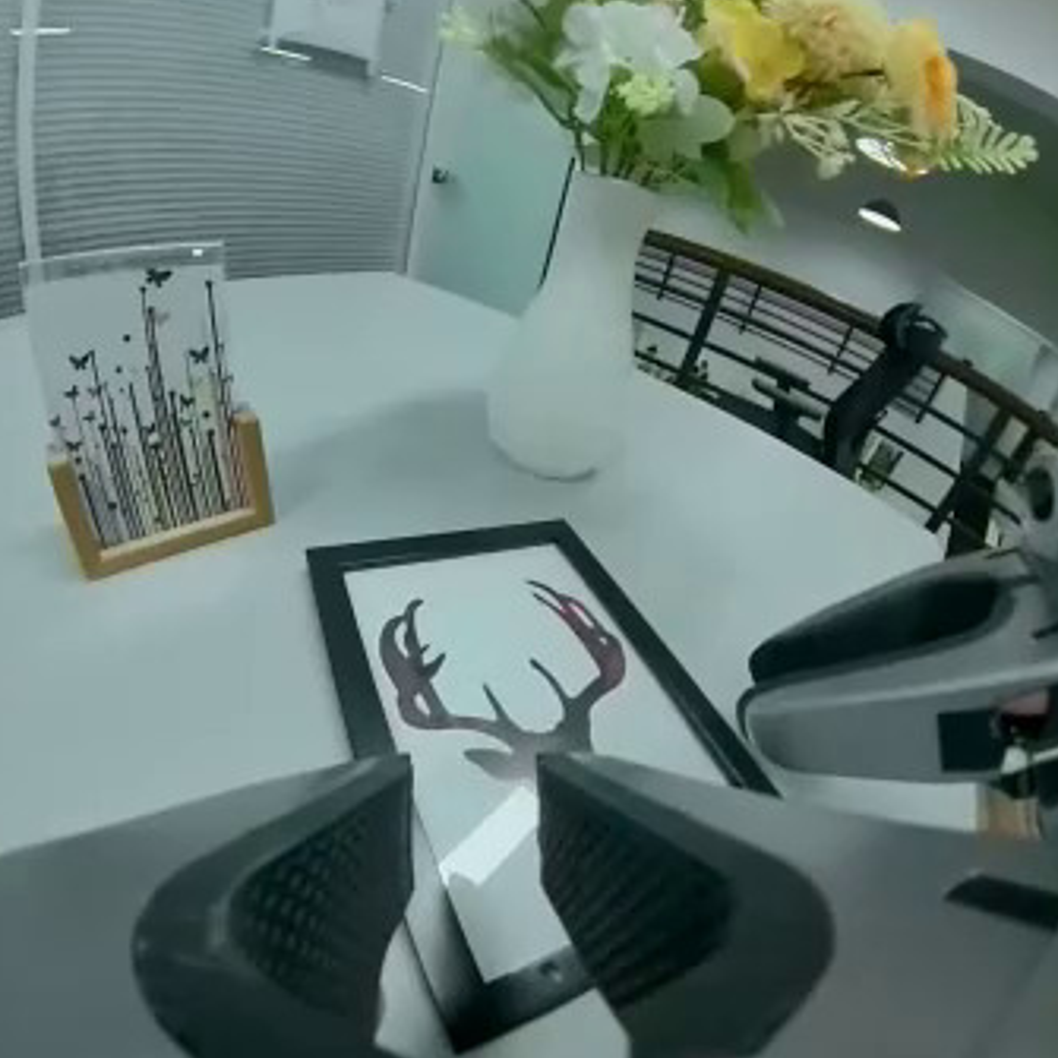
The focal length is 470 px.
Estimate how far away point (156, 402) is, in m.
0.196
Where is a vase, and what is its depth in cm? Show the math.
Pixel: (570, 367)
Endpoints: (518, 318), (630, 336)
Size in the image = sqrt((630 - 518)^2 + (336 - 318)^2) = 113 px
True size ≈ 7.6 cm
Depth = focal length * true size / size in the image = 470 * 7.6 / 113 = 31.6 cm
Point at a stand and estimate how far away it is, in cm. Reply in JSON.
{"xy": [153, 446], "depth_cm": 20.2}
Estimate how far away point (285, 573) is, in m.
0.227
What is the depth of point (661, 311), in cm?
307.4
